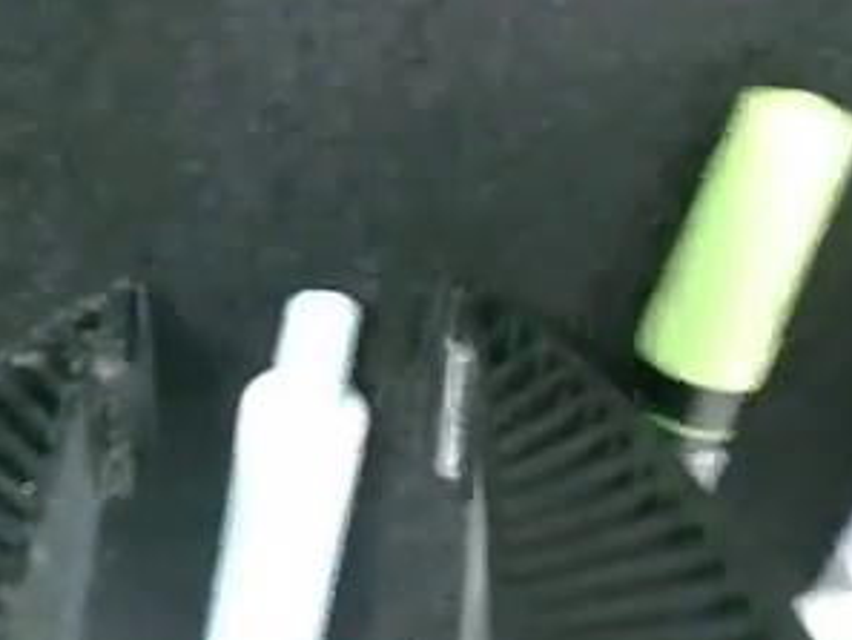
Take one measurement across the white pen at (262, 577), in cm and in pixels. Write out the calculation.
Physical size ≈ 1.2 cm
Edge pixels: (215, 570), (334, 589)
Size in the image = √((334 - 215)² + (589 - 570)²) = 121 px
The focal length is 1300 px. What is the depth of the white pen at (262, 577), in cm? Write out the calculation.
Distance from the camera = focal length · physical size / size in the image = 1300 · 1.2 / 121 = 12.9 cm
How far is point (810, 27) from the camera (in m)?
0.114
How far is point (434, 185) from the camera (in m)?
0.122
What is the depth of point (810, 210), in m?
0.114
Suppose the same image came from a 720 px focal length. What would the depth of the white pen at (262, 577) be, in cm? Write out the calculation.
Distance from the camera = focal length · physical size / size in the image = 720 · 1.2 / 121 = 7.1 cm
